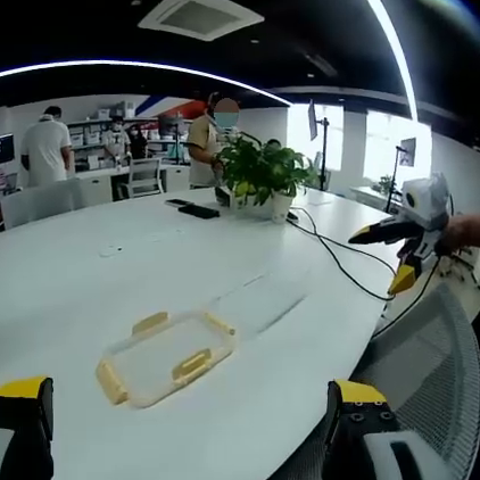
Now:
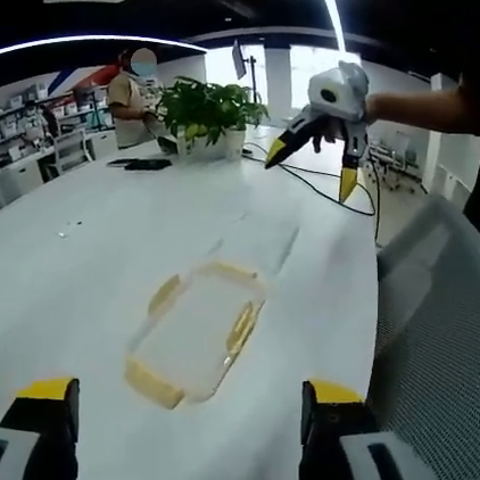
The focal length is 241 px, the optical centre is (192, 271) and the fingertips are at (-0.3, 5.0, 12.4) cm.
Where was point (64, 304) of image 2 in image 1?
[78, 308]
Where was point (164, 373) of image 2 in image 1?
[120, 377]
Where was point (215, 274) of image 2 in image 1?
[201, 322]
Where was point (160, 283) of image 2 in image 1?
[149, 314]
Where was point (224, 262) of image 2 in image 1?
[212, 313]
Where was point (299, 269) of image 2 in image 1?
[279, 335]
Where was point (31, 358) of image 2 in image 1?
[34, 341]
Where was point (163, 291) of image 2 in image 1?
[149, 321]
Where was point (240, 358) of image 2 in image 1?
[186, 389]
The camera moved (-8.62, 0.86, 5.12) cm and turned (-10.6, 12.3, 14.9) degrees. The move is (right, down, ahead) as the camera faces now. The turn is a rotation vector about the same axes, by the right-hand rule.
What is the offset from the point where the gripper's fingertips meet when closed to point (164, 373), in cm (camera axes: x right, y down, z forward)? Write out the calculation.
Match in image 1: (120, 377)
Lens distortion: noticeable, but triangulation still works here
Corrected for the turn = (120, 377) rotated by (10.6, -12.3, -14.9) degrees = (92, 355)
Disparity in x = 92 − 164 = -72 px
Pixels from centre = 92 − 192 = -100 px
Depth = (focal length × move right − pixels from centre × move ahead) / disparity = (241 × (-8.62) − (-100) × 5.12) / (-72) = (-2077.42 − (-512)) / (-72) = -1565.42 / (-72) = 21.7 cm
Right of the camera ≈ -2.7 cm
Down from the camera ≈ 9.9 cm
Offset = (right, down, depth) − fingertips = (-2.7, 9.9, 21.7) − (-0.3, 5.0, 12.4) = (-2.4, 4.9, 9.3) cm
Between the fingers? no
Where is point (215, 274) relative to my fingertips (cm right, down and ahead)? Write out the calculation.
Match in image 1: (201, 322)
Lens distortion: small
Corrected for the turn = (201, 322) rotated by (10.6, -12.3, -14.9) degrees = (157, 280)
Disparity in x = 157 − 215 = -58 px
Pixels from centre = 157 − 192 = -35 px
Depth = (focal length × move right − pixels from centre × move ahead) / disparity = (241 × (-8.62) − (-35) × 5.12) / (-58) = (-2077.42 − (-179.2)) / (-58) = -1898.22 / (-58) = 32.7 cm
Right of the camera = (x − centre x) × depth / focal length = (215 − 192) × 32.7 / 241 = 3.1 cm
Down from the camera = (y − centre y) × depth / focal length = (274 − 271) × 32.7 / 241 = 0.4 cm
Offset = (right, down, depth) − fingertips = (3.1, 0.4, 32.7) − (-0.3, 5.0, 12.4) = (3.4, -4.6, 20.3) cm
Between the fingers? no
